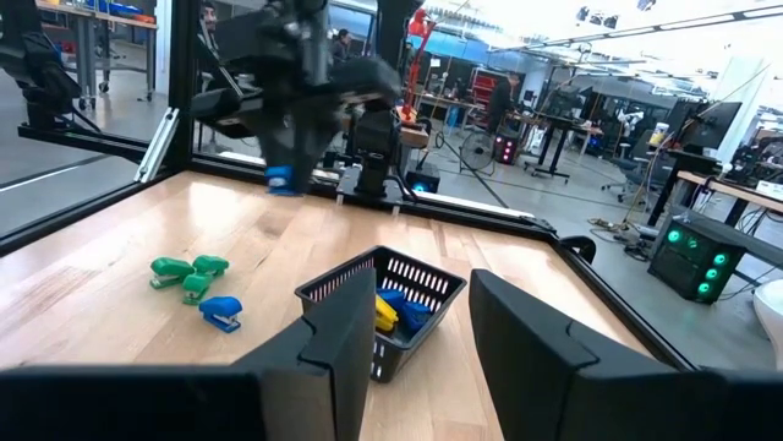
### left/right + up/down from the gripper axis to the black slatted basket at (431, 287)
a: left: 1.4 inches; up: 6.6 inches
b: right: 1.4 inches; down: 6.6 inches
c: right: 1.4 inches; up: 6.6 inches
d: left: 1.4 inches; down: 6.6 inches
b

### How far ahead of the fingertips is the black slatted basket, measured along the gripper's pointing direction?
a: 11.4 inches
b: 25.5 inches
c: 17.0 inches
a

